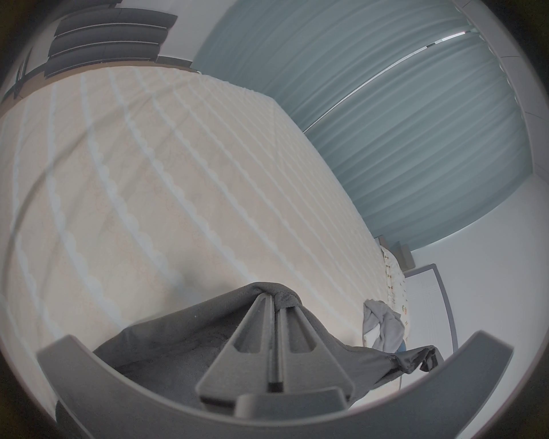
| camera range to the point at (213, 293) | 17 cm. |
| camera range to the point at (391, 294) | 77 cm. |
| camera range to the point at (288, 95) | 103 cm. |
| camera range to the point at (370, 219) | 132 cm. |
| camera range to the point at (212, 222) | 21 cm. |
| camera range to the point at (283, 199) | 37 cm. |
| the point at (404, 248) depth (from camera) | 131 cm. |
